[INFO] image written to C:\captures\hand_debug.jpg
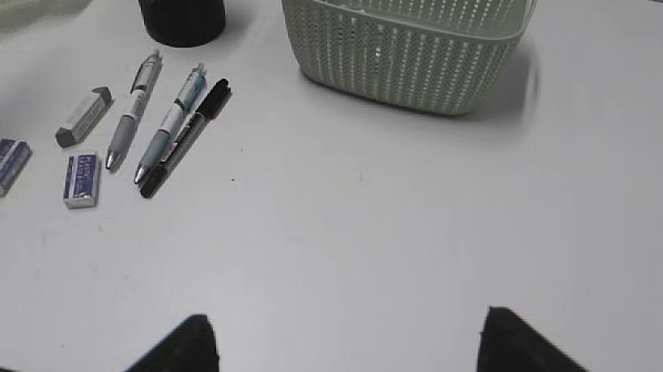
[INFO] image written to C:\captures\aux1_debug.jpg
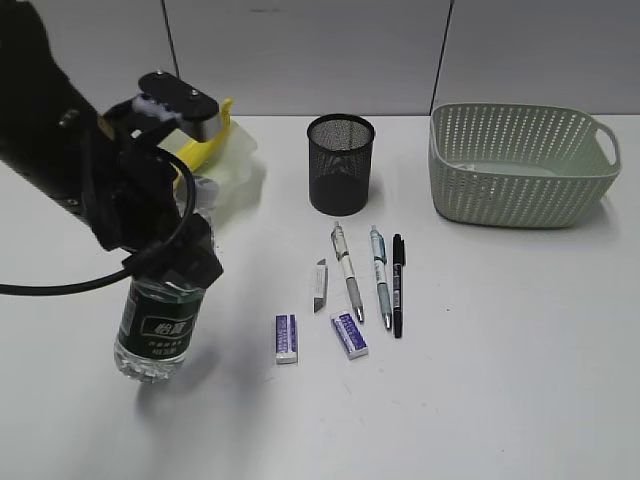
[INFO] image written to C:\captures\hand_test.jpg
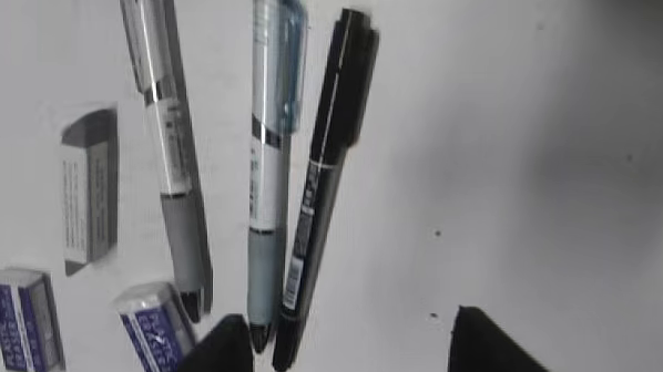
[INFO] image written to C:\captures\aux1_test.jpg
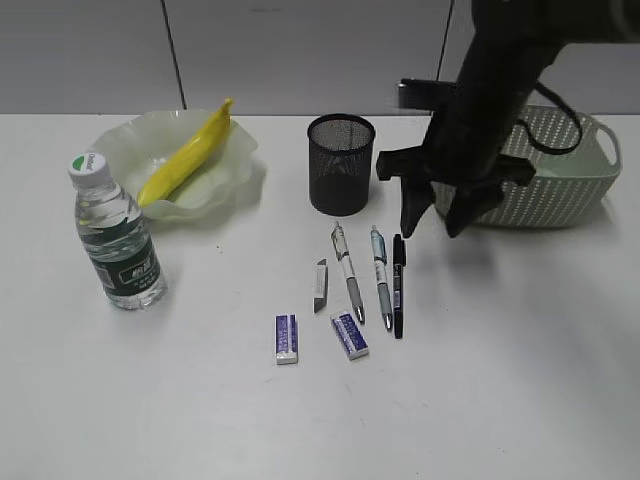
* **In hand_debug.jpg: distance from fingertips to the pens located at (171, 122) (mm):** 383
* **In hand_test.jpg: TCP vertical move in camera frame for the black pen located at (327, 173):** up
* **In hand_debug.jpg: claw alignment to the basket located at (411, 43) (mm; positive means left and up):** [-52, 37]
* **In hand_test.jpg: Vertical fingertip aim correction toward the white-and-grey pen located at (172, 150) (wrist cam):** up
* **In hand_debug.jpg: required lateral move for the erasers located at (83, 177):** left
